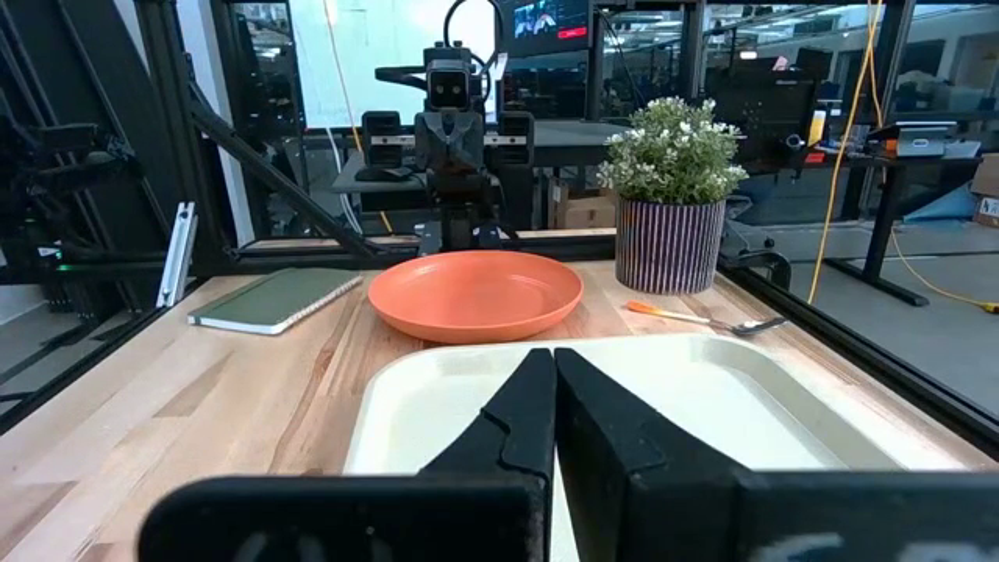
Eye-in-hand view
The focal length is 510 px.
Where's the tray at x=706, y=377 relative to you, gripper frame, all three ways? Right 17.7 centimeters, down 19.6 centimeters and forward 31.9 centimeters.
